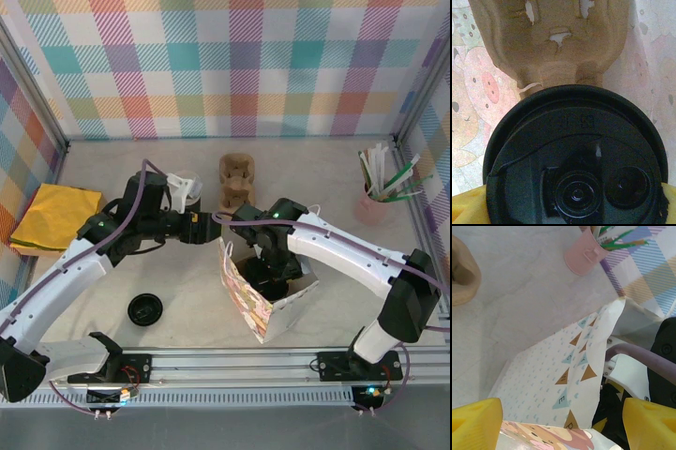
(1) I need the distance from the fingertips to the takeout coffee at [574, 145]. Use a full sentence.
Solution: The gap from the gripper tips to the takeout coffee at [574, 145] is around 29 mm.
